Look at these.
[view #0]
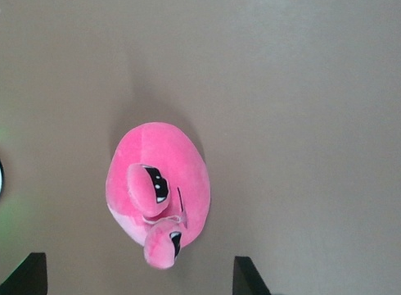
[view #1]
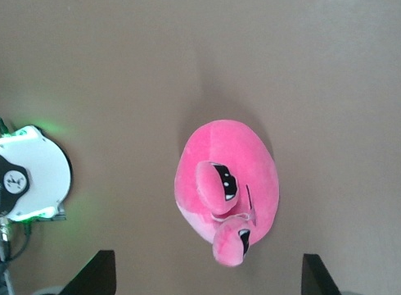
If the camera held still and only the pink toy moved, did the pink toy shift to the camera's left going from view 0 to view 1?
No
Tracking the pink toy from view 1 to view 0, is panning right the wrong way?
Yes
